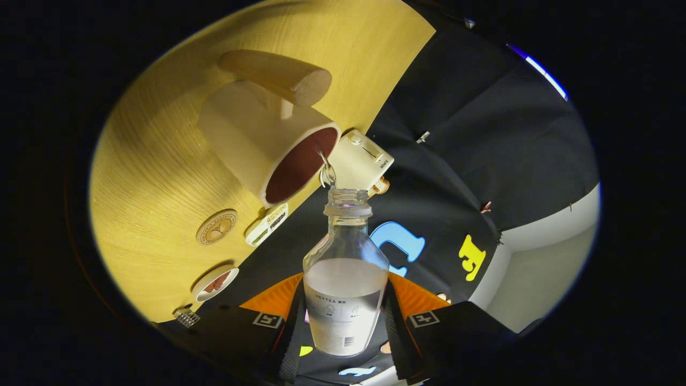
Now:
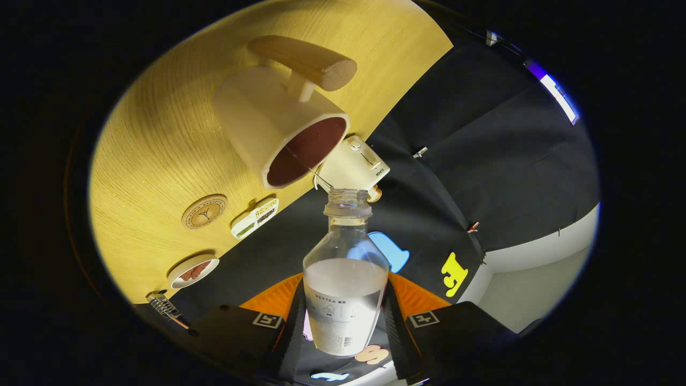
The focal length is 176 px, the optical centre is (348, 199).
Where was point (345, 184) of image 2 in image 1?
[350, 180]
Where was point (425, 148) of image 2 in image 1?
[427, 132]
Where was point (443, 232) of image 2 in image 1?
[456, 215]
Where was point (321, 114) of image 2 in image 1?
[305, 131]
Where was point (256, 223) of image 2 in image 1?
[269, 228]
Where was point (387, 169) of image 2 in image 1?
[391, 160]
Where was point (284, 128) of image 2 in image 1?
[271, 152]
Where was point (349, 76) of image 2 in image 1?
[324, 86]
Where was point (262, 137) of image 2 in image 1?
[253, 162]
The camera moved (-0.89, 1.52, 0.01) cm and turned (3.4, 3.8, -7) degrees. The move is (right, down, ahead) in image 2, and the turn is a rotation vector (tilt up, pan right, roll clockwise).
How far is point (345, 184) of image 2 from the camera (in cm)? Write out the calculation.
In image 1: (350, 180)
Lens distortion: small
With the camera's turn undone = (350, 180) rotated by (-3.4, -3.8, 7) degrees = (340, 190)
Parallax in y = 190 - 184 = 6 px, too small to triangulate
Depth by eye ≈ 50.1 cm
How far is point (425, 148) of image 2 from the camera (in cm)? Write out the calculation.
In image 1: (427, 132)
Lens distortion: too large to triangulate
Depth by eye ≈ 103.7 cm
